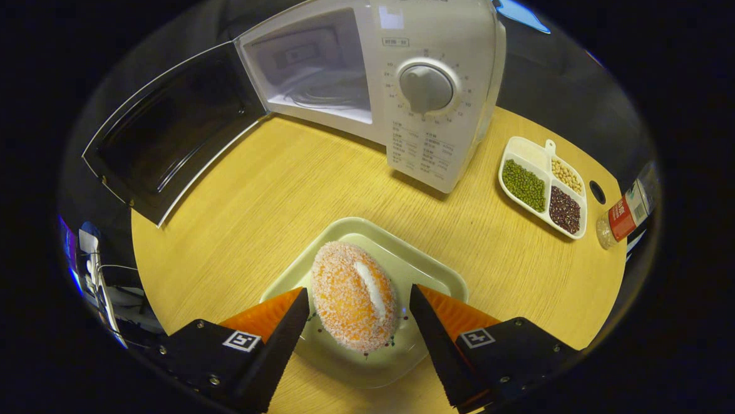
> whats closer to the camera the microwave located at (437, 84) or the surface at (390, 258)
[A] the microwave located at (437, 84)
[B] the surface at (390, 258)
[A] the microwave located at (437, 84)
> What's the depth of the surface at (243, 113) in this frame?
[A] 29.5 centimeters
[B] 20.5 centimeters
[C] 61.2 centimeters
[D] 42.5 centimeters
[A] 29.5 centimeters
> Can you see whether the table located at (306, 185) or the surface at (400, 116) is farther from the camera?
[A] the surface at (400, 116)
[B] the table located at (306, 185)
[B] the table located at (306, 185)
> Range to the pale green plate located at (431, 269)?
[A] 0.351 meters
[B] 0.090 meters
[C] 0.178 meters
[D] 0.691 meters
[C] 0.178 meters
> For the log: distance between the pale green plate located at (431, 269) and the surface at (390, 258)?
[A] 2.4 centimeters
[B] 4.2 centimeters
[B] 4.2 centimeters
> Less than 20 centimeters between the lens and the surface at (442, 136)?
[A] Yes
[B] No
[A] Yes
